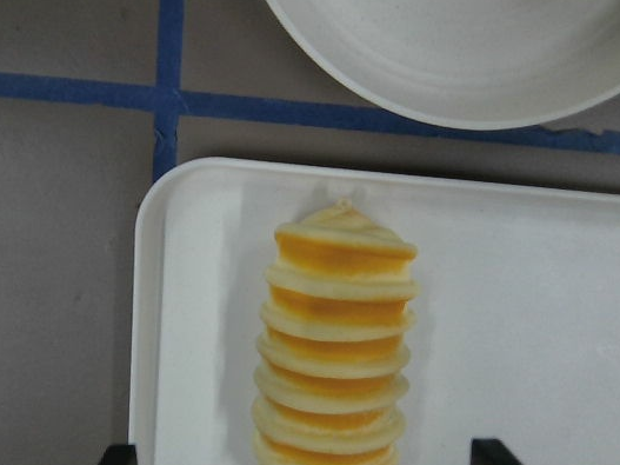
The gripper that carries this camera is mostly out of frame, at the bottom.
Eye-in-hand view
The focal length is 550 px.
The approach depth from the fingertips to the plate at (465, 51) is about 70 mm.
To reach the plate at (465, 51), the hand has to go right.
